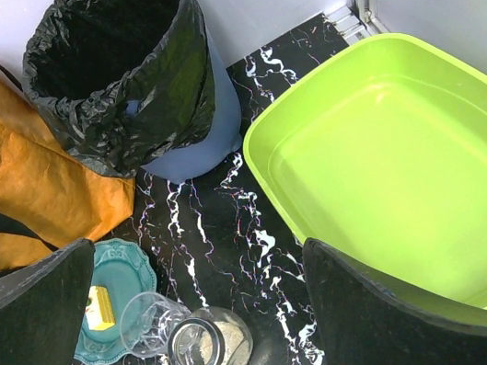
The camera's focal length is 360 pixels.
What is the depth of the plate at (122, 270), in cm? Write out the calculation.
True size ≈ 19.4 cm
Edge pixels: (107, 364), (130, 241)
Apparent size = √((130 − 107)² + (364 − 241)²) = 125 px
Distance = focal length × true size / apparent size = 360 × 19.4 / 125 = 55.9 cm
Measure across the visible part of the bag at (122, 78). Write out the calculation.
True size ≈ 24.4 cm
Edge pixels: (24, 78), (213, 78)
Apparent size = 213 − 24 = 189 px
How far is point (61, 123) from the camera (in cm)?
42.5
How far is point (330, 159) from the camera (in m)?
0.540
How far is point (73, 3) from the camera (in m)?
0.505
